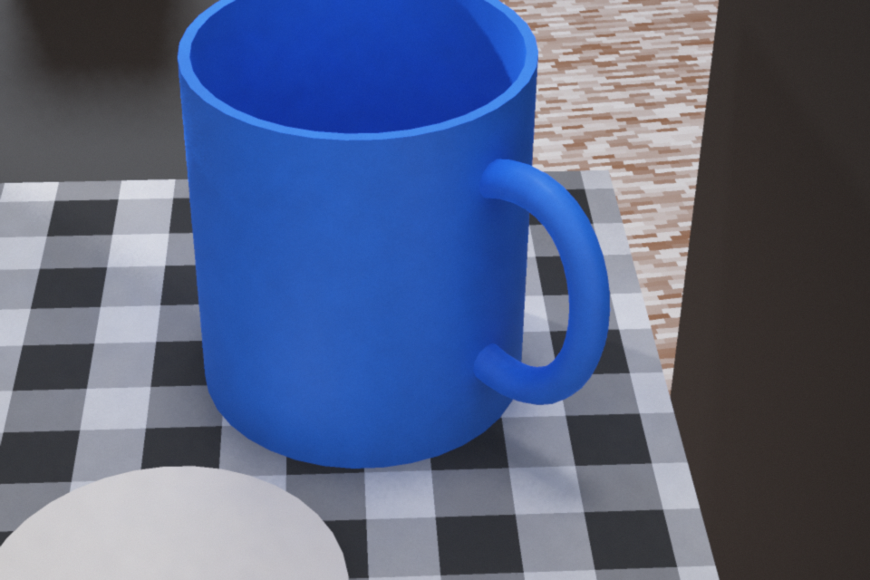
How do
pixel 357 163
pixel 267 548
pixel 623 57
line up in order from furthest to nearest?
pixel 623 57, pixel 267 548, pixel 357 163

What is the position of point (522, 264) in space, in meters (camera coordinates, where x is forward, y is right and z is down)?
(0.451, 0.023, -0.007)

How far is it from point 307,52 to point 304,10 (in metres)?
0.013

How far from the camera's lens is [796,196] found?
104.0 centimetres

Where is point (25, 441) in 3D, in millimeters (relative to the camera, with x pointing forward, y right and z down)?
(458, -111, 41)

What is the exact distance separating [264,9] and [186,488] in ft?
0.428

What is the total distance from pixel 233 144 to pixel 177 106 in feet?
0.688

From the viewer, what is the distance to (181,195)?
1.830 ft

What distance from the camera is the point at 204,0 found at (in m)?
0.674

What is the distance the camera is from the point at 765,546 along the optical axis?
1.159m

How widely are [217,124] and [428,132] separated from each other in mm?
52

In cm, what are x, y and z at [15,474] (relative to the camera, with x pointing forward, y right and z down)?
(44.7, -11.1, 4.9)

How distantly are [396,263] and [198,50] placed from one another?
80mm

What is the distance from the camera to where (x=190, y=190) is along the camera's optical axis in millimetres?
438

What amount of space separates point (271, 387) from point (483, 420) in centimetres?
6.0

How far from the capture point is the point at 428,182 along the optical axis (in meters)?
0.402

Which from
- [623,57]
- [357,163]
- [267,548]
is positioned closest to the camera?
[357,163]

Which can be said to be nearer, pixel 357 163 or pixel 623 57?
pixel 357 163

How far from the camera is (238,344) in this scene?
1.449 feet

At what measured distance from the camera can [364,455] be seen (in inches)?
17.64

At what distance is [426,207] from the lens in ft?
1.332

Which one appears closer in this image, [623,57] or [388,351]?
[388,351]
